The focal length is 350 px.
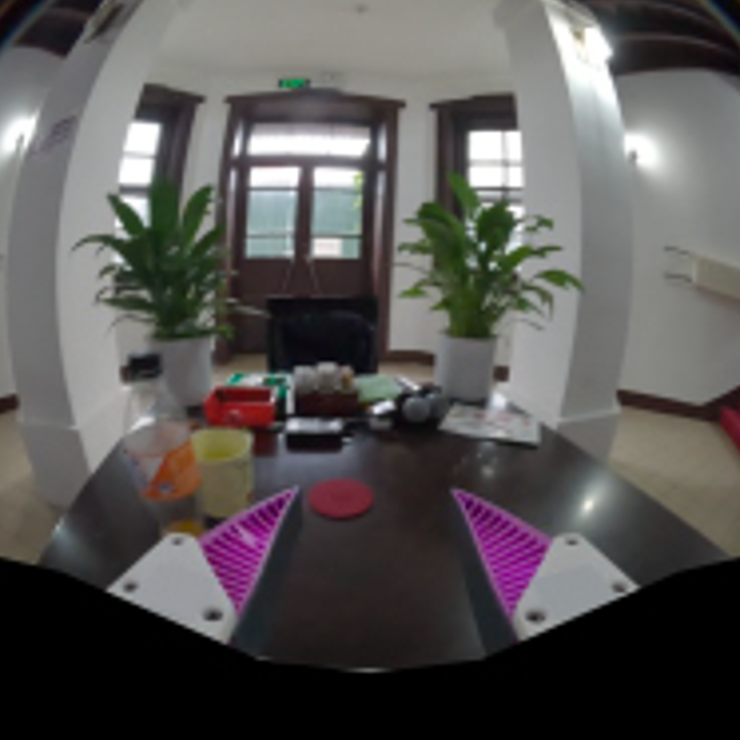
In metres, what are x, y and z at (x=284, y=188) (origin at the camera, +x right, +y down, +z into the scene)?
(-0.954, -1.993, 3.395)

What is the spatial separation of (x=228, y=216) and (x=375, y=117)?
2008 mm

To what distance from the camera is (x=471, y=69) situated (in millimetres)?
2432

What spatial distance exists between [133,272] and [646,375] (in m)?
3.807

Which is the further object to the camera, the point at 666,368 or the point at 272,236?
the point at 272,236

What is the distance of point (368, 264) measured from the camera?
3.726 m

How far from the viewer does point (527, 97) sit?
1.213m

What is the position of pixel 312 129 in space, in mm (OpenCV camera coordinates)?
(-669, -2740, 3236)

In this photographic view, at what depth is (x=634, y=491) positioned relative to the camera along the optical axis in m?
0.429

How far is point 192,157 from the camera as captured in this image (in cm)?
284.0

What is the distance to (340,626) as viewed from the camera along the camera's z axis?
0.846 feet

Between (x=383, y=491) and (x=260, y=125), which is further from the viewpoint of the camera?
(x=260, y=125)

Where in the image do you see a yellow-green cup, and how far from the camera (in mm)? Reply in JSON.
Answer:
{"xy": [224, 463], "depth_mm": 370}

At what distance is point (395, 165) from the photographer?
124.23 inches

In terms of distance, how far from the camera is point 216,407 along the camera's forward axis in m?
0.631

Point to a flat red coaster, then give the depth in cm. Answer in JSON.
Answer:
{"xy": [344, 503], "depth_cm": 45.1}

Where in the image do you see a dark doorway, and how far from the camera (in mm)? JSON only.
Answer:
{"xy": [312, 212], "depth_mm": 3528}

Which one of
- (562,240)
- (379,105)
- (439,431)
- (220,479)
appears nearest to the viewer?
(220,479)

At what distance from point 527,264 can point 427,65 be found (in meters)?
2.845

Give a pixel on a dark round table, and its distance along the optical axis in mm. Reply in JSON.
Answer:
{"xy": [364, 598], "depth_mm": 296}

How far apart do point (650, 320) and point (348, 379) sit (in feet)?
10.653
